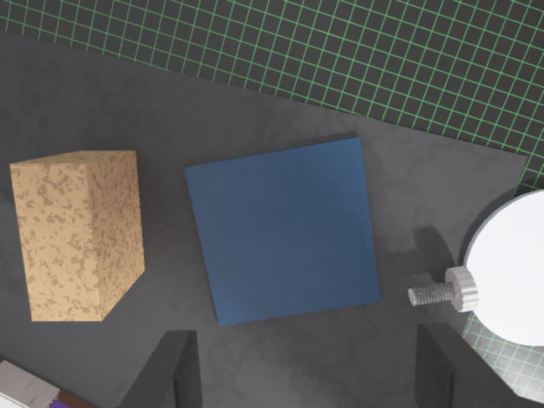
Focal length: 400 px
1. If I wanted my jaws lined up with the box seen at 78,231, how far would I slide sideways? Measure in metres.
0.091 metres left
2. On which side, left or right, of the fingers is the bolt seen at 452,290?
Right
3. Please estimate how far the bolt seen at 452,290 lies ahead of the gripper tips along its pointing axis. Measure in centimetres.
10.4 centimetres
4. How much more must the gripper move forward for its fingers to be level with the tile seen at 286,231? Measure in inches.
4.6 inches
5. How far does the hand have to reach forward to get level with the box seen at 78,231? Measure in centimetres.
6.0 centimetres
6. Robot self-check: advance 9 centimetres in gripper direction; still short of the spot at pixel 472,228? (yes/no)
Yes
